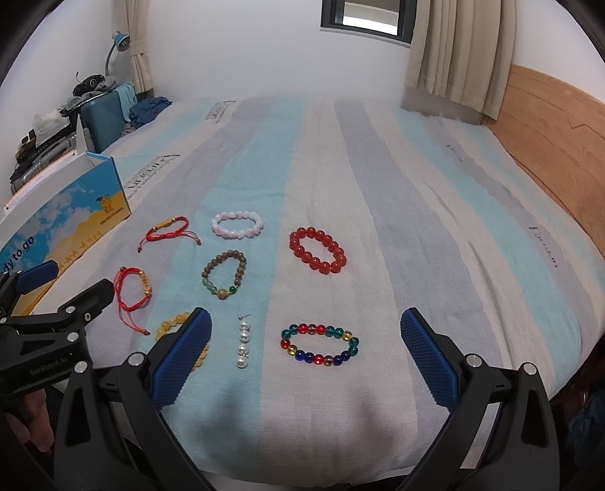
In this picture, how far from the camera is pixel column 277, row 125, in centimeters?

Around 75.3 centimeters.

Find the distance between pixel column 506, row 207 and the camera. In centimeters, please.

47.7 centimeters.

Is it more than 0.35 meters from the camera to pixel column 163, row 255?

No.

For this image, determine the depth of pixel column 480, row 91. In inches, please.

32.1 inches, roughly.

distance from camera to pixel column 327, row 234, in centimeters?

Around 33.2 centimeters.

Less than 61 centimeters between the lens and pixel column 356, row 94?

No.

